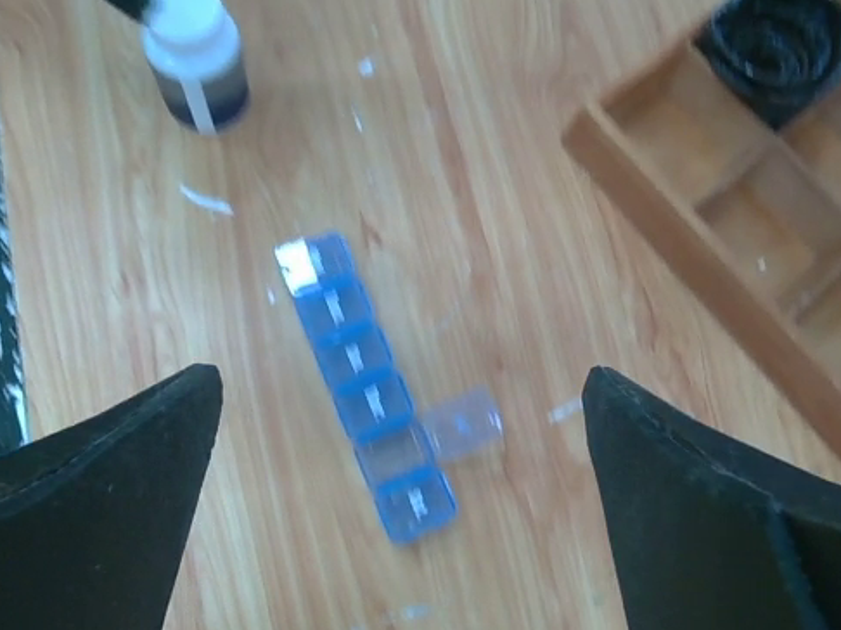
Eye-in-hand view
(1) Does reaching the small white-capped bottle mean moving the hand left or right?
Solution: Left.
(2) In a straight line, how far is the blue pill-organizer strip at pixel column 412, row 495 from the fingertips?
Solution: About 222 mm.
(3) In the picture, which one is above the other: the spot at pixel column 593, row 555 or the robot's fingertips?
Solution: The robot's fingertips.
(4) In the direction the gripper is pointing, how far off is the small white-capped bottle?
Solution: About 239 mm.
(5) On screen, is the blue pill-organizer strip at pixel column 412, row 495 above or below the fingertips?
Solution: Below.
